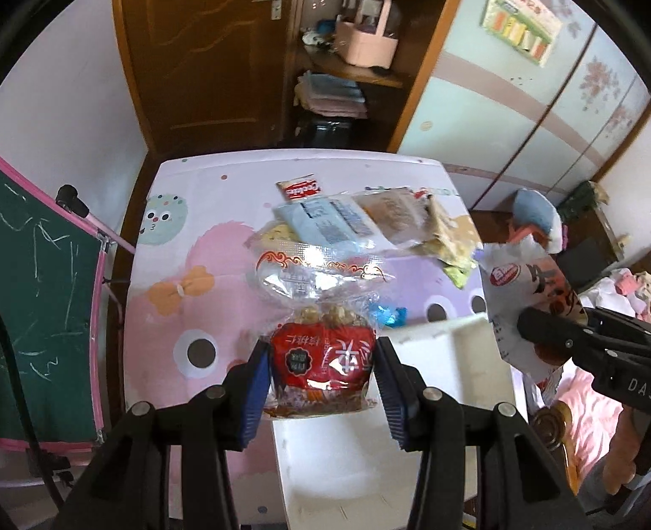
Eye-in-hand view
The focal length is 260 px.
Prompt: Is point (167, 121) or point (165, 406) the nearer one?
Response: I'd say point (165, 406).

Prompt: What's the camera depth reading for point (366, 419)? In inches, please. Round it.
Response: Roughly 12 in.

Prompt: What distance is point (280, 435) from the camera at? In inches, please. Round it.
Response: I'd estimate 10 in.

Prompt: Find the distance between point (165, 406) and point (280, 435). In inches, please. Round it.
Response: Estimated: 7 in.

